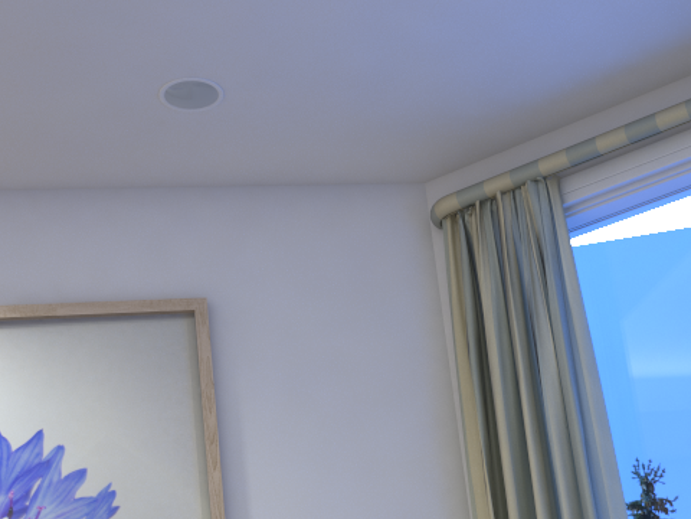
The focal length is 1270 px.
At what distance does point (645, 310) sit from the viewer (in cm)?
294

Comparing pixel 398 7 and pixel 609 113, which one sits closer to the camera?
pixel 398 7

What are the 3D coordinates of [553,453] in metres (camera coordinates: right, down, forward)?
(0.46, 0.43, 2.80)

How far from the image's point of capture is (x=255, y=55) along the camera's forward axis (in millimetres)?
2754

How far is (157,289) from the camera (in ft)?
10.3

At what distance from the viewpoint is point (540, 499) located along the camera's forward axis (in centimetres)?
278

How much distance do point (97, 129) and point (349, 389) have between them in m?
0.82

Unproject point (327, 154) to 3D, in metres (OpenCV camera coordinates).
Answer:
(-0.04, -0.25, 3.16)

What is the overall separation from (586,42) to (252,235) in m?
0.95

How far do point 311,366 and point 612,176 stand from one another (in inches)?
33.3

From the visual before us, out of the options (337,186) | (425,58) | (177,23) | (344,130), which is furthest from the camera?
(337,186)

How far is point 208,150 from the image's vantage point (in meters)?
3.10

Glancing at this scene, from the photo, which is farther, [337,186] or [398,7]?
[337,186]

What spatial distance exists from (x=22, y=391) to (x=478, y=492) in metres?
1.06

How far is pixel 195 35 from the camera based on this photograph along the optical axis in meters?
2.68

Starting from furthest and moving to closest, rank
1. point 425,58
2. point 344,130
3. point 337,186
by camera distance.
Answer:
point 337,186 → point 344,130 → point 425,58

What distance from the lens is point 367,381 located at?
122 inches

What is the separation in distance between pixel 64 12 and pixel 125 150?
534mm

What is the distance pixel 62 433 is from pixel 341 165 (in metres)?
0.93

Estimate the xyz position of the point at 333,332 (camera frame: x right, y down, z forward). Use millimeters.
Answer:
(-30, 177, 3136)

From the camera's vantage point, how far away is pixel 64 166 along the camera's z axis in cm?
311

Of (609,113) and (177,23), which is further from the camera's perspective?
(609,113)

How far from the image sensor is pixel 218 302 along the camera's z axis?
313 centimetres
